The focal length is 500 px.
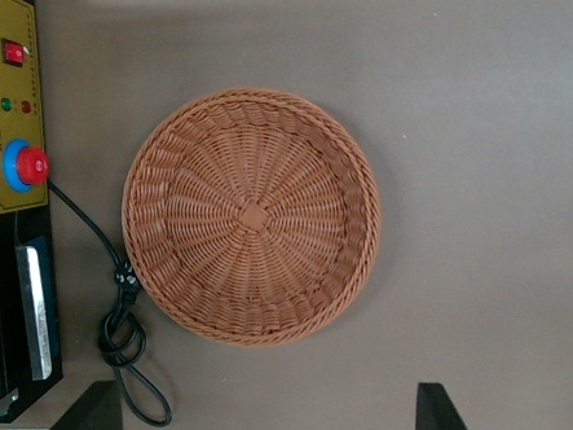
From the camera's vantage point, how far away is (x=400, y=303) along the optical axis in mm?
619

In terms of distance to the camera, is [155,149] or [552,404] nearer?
[155,149]

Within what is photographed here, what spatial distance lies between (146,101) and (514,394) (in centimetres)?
58.7

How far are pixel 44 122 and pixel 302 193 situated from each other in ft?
1.075

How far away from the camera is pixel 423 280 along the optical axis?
24.13 inches

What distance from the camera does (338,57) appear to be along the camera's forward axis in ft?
1.931

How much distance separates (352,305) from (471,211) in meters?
0.185

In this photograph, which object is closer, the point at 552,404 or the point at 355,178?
the point at 355,178

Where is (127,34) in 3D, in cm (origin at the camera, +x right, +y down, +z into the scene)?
(-18.8, -21.3, 60.7)

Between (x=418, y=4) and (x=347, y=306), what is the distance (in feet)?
1.163

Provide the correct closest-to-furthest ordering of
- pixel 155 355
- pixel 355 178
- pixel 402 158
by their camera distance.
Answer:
pixel 355 178 → pixel 402 158 → pixel 155 355

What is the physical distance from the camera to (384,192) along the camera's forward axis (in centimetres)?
60.3

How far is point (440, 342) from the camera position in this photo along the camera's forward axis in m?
0.621

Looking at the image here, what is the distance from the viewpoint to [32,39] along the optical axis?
0.594 m

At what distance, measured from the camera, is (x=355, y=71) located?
23.18 inches

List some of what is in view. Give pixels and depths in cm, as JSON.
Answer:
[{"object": "reddish-brown wicker basket", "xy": [251, 216], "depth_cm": 60.5}, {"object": "red button", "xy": [23, 165], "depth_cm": 54.8}]

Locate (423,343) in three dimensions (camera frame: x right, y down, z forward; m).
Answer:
(0.174, 0.163, 0.623)

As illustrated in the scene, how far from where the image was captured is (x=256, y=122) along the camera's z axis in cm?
58.4
